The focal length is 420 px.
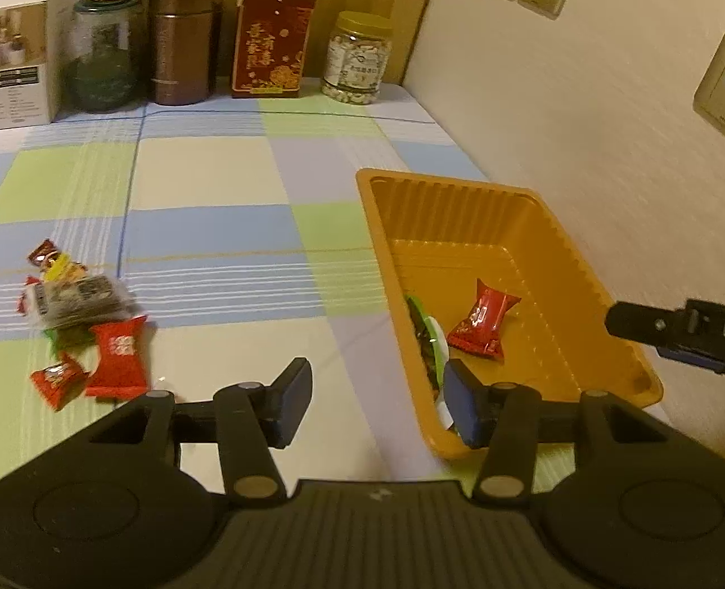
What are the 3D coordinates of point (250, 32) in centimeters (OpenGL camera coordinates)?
(-16.4, 36.6, -49.8)

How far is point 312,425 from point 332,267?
15.7 centimetres

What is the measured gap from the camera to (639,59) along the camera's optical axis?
315 millimetres

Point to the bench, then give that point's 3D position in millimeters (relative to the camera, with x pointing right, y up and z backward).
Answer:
(210, 202), at (-159, 94, -413)

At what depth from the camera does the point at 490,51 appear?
20.51 inches

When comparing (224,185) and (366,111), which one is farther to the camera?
(366,111)

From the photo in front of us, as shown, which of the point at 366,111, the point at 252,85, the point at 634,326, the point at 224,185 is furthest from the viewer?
the point at 366,111

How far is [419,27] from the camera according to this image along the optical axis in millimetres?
664

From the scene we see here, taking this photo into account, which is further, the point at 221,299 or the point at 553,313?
the point at 553,313

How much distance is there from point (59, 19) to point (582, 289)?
2.362 ft

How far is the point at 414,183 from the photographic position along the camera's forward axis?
15.62 inches

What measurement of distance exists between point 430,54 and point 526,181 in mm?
329

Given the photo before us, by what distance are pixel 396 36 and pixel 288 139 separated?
340 mm

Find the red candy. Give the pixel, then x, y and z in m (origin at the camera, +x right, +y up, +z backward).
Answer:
(480, 319), at (0.097, -0.021, -0.342)

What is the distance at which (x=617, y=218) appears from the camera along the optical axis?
0.390 metres

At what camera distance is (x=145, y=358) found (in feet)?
0.927

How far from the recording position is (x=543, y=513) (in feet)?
0.178

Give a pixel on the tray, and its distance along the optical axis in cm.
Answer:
(446, 202), 41.8 cm

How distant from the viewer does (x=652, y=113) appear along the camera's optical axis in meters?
0.320

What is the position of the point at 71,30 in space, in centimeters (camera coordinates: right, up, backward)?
(-40.6, 34.9, -38.6)

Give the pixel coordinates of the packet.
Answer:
[426, 342]
